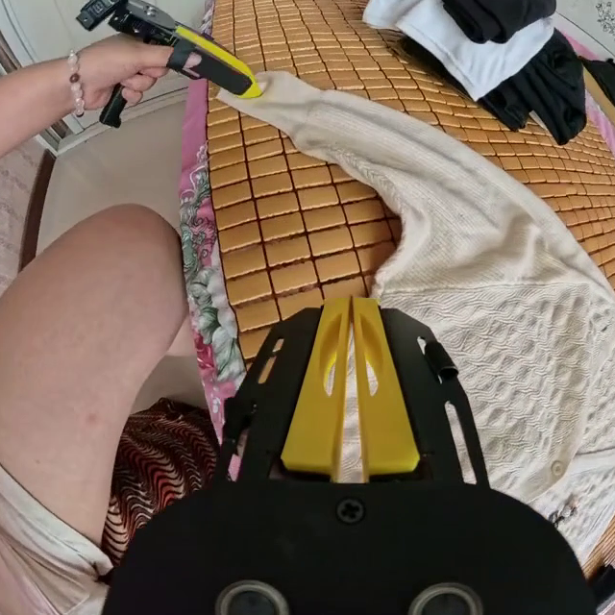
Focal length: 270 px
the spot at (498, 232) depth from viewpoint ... 25.0 cm
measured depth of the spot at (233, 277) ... 24.7 cm
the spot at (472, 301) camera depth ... 23.4 cm
